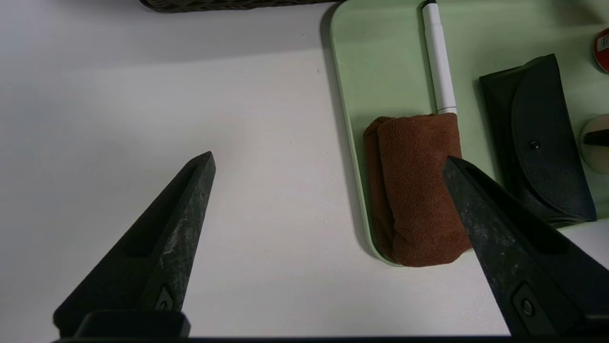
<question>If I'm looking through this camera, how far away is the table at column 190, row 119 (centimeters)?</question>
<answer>28 centimeters</answer>
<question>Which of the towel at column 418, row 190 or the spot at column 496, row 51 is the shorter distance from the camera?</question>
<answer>the towel at column 418, row 190</answer>
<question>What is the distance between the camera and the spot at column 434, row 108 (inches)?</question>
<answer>13 inches</answer>
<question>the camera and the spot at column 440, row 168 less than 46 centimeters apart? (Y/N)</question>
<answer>Y</answer>
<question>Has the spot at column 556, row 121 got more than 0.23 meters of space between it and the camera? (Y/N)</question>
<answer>Y</answer>
